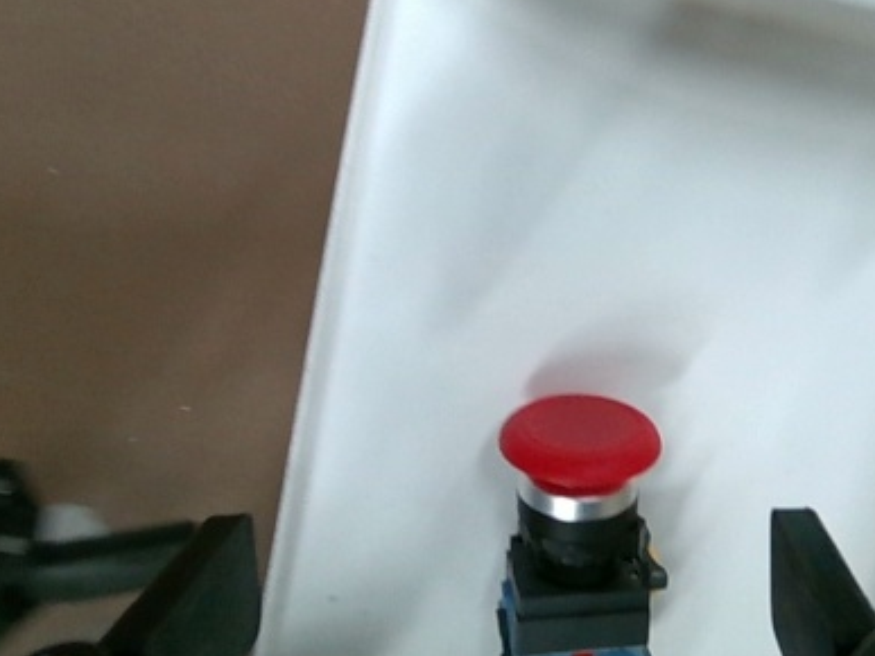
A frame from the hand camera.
(1) Before I do anything, I need to know how wide the red-capped button is.
(1) 64 millimeters
(2) 37 millimeters
Solution: (2)
(2) Depth to the red-capped button, please.
(1) 97 millimeters
(2) 139 millimeters
(3) 68 millimeters
(4) 200 millimeters
Solution: (4)
